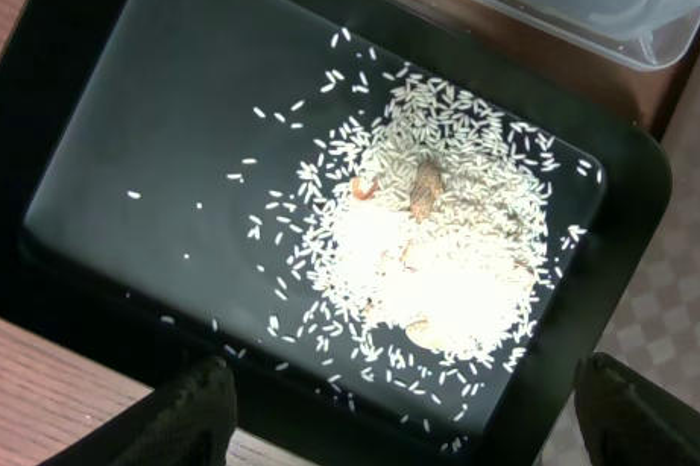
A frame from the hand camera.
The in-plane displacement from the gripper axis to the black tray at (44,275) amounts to 17.1 centimeters to the left and 6.1 centimeters down.
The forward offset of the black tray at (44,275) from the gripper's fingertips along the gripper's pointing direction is 12.5 centimeters.
